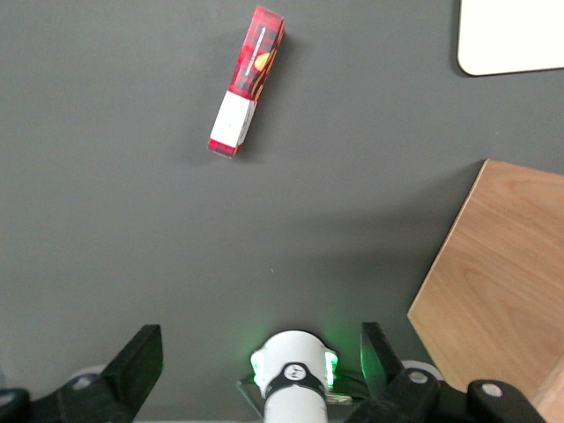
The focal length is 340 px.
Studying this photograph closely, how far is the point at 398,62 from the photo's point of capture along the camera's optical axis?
22.63 inches

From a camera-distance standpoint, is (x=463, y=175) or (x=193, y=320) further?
(x=193, y=320)

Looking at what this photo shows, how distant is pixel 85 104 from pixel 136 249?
28.5cm

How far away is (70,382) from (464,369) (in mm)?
567

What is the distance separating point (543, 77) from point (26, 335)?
3.758 feet

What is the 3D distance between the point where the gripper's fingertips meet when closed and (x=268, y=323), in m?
0.61

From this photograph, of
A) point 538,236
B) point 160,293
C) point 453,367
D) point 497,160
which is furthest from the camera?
point 160,293

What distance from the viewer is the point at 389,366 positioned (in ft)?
0.37

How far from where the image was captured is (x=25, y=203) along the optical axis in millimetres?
658

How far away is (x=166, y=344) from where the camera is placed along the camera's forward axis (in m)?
0.76

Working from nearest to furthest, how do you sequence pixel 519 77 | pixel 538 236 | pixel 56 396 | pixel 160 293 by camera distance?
pixel 56 396, pixel 538 236, pixel 519 77, pixel 160 293

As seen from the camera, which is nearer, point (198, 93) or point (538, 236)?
point (538, 236)

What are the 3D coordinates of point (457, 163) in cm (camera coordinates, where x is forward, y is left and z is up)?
(62.9, -32.1, 9.7)

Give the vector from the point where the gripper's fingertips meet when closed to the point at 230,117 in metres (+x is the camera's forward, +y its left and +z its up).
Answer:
(0.348, 0.069, 0.200)

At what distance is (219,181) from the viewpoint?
642 mm

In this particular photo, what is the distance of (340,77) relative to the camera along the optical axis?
583mm

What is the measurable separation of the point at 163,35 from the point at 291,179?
323mm

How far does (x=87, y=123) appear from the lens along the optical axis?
0.61m

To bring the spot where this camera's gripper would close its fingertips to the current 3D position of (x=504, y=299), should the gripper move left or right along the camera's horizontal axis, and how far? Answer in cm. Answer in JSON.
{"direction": "right", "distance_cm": 32.7}

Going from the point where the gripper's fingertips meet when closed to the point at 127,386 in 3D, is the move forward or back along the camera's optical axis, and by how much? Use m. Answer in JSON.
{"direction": "back", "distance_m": 0.047}

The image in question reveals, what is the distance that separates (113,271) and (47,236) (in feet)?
0.47

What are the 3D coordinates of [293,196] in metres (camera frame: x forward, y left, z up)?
(0.651, -0.018, 0.038)

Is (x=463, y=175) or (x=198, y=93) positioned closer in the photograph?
(x=198, y=93)

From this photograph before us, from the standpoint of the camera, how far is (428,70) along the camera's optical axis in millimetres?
578

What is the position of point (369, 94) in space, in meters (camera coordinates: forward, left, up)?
(0.592, -0.148, 0.211)

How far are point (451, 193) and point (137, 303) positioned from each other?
67.7 centimetres

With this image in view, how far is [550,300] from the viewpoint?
419 mm
